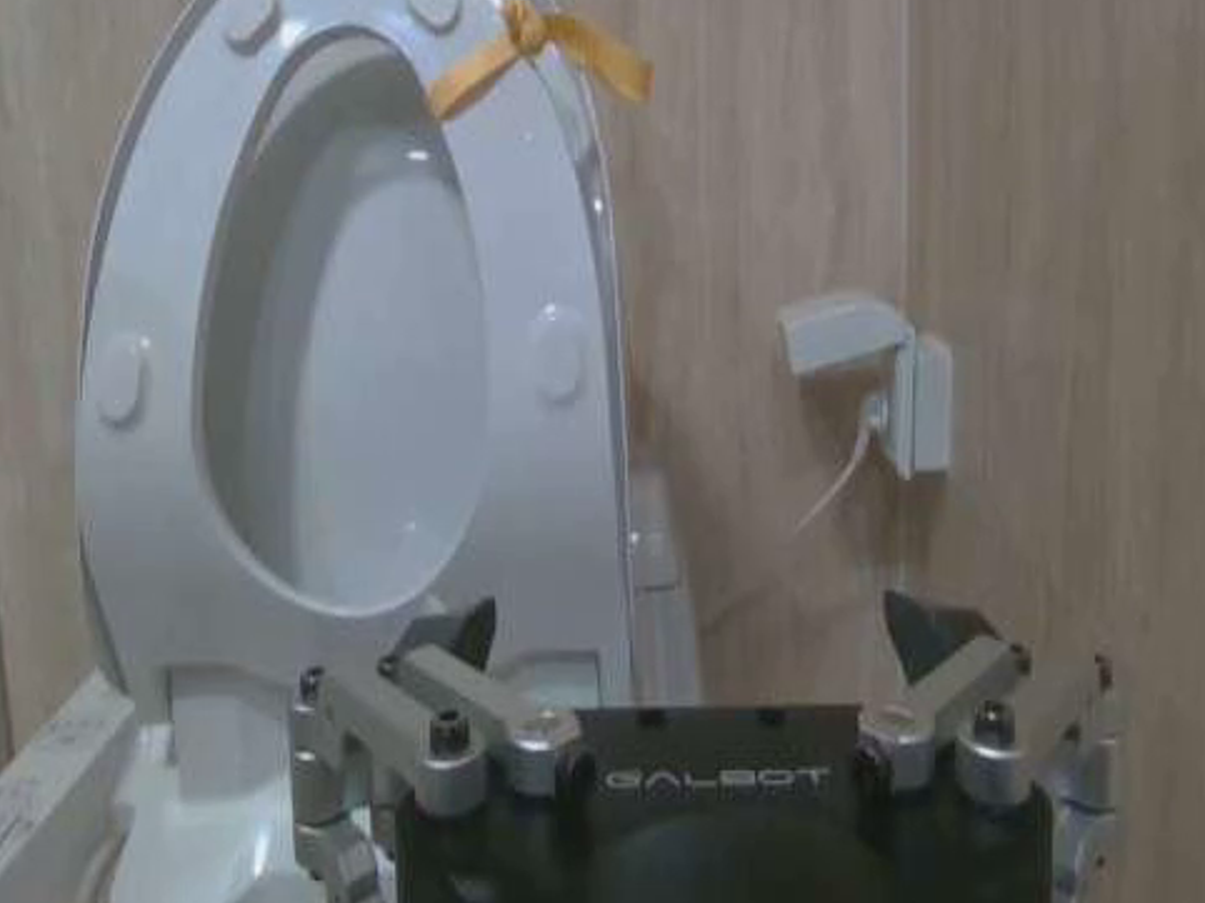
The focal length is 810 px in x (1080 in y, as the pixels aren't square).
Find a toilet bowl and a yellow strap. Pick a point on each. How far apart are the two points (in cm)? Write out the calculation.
Toilet bowl: at (351, 416), depth ≈ 61.7 cm
Yellow strap: at (591, 48), depth ≈ 55.3 cm
Gap in the image plane ≈ 26.9 cm
Depth gap = 61.7 - 55.3 = 6.4 cm
Total distance = √(gap in the image plane² + depth gap²) = √(26.9² + 6.4²) = 27.7 cm
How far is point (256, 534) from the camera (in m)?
0.58
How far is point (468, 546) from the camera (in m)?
0.53
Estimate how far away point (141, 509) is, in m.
0.54
